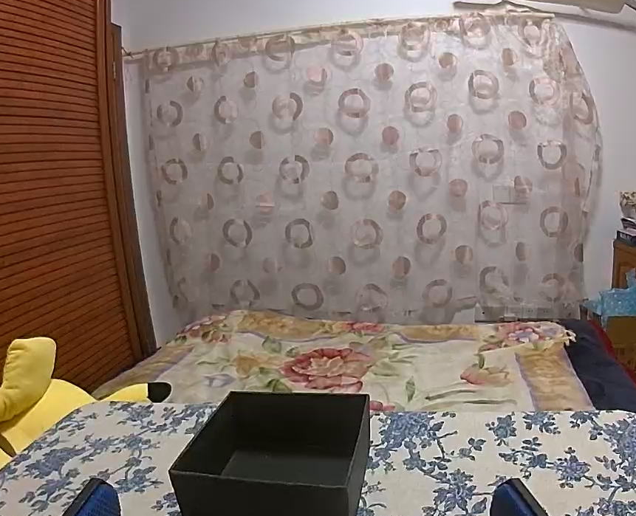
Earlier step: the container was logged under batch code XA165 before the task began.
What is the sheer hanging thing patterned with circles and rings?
A curtain
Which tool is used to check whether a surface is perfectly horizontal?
A spirit level
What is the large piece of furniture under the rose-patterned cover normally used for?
Sleeping
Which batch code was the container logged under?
XA165
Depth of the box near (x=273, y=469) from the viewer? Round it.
About 0.4 m
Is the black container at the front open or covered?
The black container is open at the top.
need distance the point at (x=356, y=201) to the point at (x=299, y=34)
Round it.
About 0.9 m
